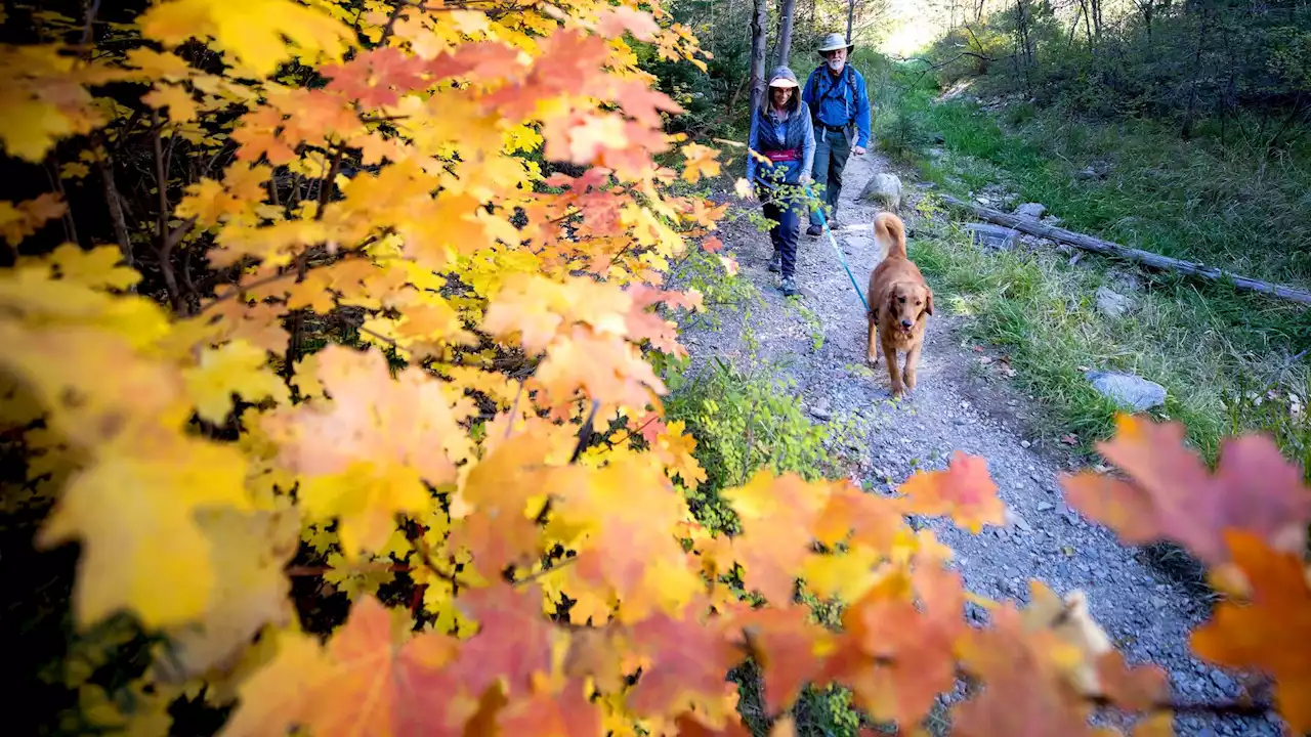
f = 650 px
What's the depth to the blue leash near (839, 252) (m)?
4.25
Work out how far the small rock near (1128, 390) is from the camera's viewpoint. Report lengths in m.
3.54
